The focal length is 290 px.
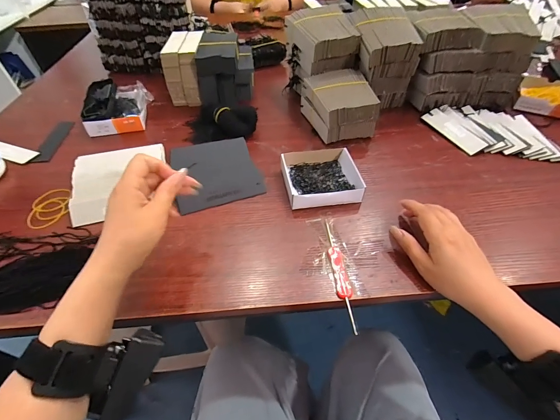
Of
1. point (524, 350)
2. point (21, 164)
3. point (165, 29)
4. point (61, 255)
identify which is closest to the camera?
point (524, 350)

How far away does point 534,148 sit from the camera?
482 mm

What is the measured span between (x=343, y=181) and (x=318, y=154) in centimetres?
6.8

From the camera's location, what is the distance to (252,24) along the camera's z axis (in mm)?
1015

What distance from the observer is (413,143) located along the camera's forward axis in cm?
52.4

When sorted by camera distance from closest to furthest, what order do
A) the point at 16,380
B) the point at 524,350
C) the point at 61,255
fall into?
the point at 16,380
the point at 524,350
the point at 61,255

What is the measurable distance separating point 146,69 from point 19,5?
6.341 ft

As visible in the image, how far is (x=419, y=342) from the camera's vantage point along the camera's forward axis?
907 mm

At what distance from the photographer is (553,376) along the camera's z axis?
0.247m

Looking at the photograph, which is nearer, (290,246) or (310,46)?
(290,246)

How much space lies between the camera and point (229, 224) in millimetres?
383

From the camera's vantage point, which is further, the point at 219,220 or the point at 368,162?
the point at 368,162

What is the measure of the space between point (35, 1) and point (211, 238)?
8.831 ft

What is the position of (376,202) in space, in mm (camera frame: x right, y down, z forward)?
(139, -10, 414)

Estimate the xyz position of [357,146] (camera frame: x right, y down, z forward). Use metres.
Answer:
(0.138, -0.113, 0.513)

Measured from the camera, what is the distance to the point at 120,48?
0.703 m

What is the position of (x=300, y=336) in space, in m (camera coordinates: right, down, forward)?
(0.067, 0.419, 0.937)

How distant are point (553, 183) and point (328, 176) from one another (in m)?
0.344

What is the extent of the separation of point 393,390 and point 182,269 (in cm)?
37.3

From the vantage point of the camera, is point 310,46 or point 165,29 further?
point 165,29

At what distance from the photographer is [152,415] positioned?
81.5 cm

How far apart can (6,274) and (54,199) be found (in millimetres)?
136

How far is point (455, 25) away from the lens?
515 mm
